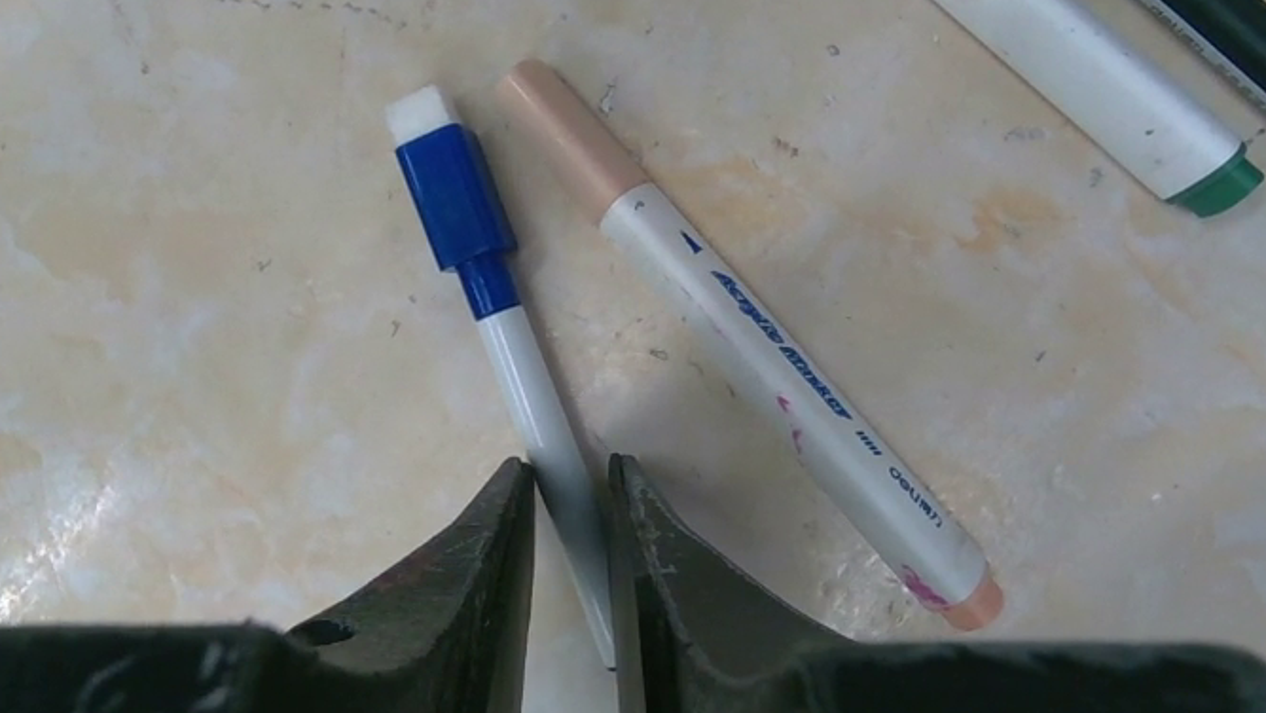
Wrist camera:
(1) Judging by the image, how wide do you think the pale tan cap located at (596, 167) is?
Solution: 0.4 in
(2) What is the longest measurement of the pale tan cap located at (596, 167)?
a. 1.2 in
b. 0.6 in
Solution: a
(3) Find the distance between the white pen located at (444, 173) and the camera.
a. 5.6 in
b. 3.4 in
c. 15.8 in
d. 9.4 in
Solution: a
